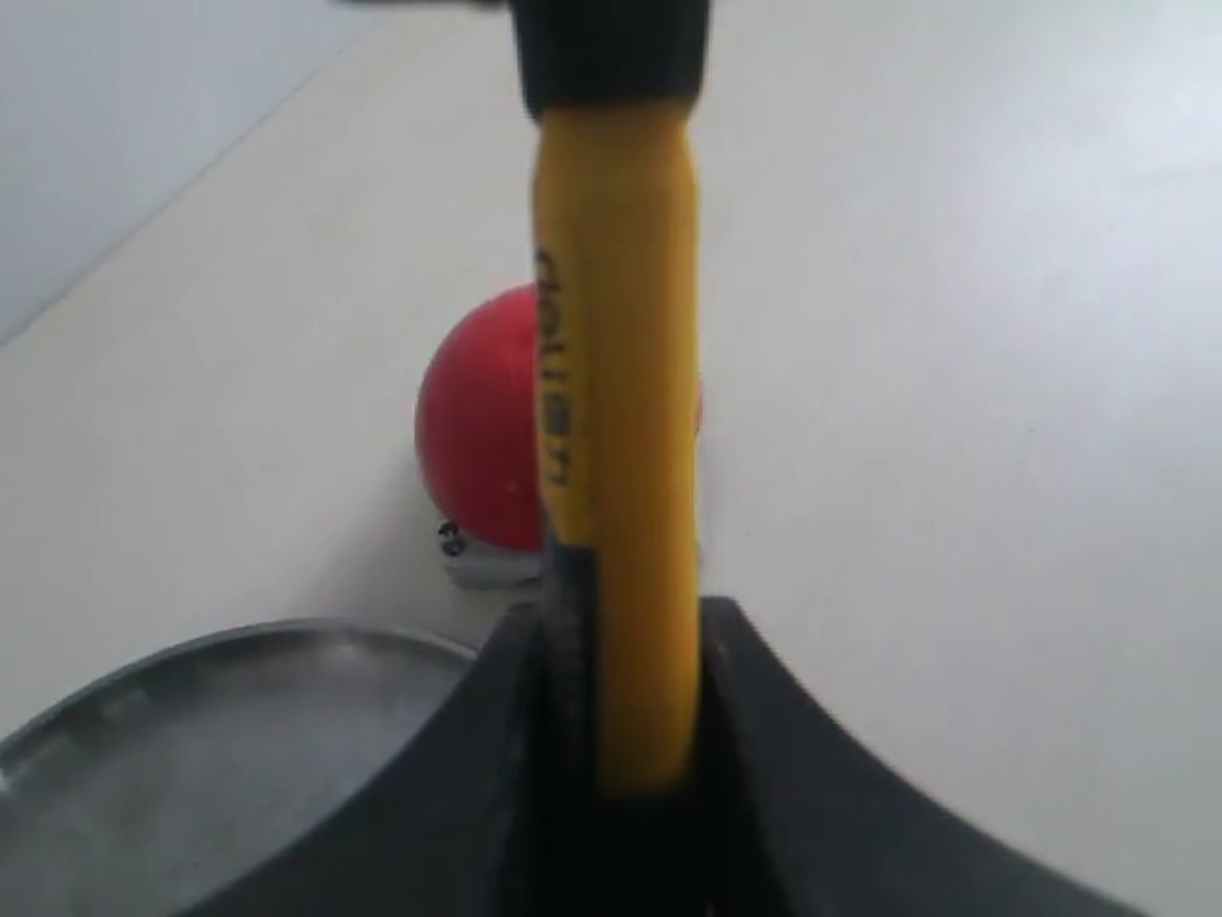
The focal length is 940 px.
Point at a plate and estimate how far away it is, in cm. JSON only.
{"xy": [174, 767], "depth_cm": 28.2}
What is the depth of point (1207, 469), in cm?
29.4
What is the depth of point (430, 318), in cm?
37.5
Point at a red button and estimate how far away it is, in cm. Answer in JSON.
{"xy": [480, 440], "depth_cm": 26.0}
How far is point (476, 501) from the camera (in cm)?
26.4
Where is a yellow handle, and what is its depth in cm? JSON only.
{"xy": [611, 383], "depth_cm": 7.3}
